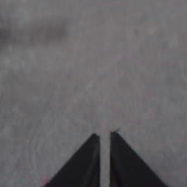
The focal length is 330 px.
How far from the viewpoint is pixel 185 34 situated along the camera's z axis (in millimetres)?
454

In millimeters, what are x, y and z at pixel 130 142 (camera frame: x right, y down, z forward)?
(33, 43, 301)

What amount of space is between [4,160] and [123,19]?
0.925ft

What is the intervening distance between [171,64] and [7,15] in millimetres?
246

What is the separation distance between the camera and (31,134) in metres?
0.306

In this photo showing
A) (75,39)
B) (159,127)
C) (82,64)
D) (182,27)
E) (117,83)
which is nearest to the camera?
(159,127)

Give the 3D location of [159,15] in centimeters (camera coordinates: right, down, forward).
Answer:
(10.0, -11.9, 49.6)

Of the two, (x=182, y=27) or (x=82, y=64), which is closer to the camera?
(x=82, y=64)

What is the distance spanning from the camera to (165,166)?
0.281 metres

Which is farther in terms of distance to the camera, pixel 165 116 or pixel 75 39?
pixel 75 39

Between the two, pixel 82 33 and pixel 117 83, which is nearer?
pixel 117 83

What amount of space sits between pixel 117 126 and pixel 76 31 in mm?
184

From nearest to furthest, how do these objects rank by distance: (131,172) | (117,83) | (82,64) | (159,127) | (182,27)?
(131,172)
(159,127)
(117,83)
(82,64)
(182,27)

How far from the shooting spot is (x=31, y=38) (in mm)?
432

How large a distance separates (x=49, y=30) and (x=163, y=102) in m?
0.194

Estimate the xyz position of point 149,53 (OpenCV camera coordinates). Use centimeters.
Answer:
(7.1, -5.0, 41.4)

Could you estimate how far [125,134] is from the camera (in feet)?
1.009

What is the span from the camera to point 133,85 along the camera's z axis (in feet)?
1.193

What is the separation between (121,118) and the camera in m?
0.324

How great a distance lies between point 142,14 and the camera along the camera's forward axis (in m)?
0.497

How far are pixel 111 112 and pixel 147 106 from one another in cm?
3.8

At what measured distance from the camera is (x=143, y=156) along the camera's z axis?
0.948 feet
